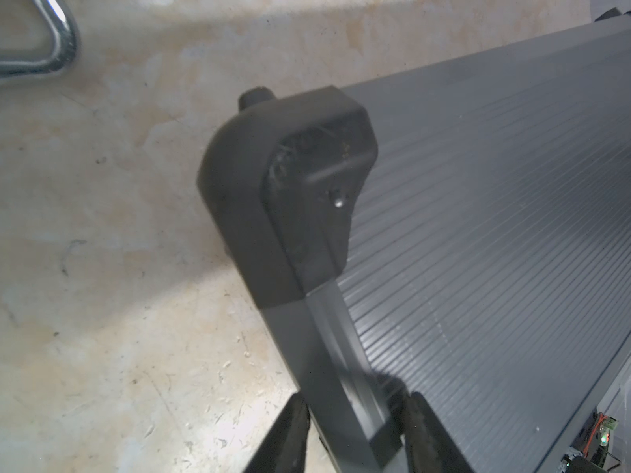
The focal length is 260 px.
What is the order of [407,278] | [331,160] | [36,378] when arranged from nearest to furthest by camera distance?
[331,160] → [407,278] → [36,378]

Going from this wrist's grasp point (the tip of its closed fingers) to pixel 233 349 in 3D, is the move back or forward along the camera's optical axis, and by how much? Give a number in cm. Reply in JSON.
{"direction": "forward", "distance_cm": 6.6}

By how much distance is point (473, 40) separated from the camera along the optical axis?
22.7 centimetres

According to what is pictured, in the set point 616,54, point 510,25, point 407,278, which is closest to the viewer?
point 407,278

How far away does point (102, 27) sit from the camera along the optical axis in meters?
0.134

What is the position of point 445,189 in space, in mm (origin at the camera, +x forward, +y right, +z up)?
(100, 52, 17)

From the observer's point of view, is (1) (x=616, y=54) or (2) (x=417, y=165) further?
(1) (x=616, y=54)

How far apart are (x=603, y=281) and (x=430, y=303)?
0.136m

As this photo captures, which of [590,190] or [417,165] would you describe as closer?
[417,165]

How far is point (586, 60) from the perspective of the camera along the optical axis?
139 millimetres

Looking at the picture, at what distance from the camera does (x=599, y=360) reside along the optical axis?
0.135 m

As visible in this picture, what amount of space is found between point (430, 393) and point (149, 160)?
0.528 ft

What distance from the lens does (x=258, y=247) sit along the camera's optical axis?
2.77 inches

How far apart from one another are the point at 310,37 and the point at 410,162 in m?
0.126

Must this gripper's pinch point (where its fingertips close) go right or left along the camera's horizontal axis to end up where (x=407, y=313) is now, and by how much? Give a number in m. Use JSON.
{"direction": "right", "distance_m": 0.023}

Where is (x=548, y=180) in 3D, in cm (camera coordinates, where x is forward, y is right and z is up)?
(12.4, 11.9, 2.7)

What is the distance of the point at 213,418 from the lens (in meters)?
0.156

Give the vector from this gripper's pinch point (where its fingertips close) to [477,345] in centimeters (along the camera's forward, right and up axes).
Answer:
(0.9, 5.7, 1.0)

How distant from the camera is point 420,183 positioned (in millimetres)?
96

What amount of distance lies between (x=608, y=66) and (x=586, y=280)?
12.7 centimetres

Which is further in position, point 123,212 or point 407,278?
point 123,212

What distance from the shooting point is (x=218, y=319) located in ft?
0.512

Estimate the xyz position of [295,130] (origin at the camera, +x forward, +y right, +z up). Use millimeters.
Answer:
(67, -4, 25)

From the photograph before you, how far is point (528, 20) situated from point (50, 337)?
1.459 feet

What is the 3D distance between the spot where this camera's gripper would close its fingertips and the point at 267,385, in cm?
9.0

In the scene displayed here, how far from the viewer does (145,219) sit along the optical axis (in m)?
0.143

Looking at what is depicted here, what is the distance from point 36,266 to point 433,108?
180 mm
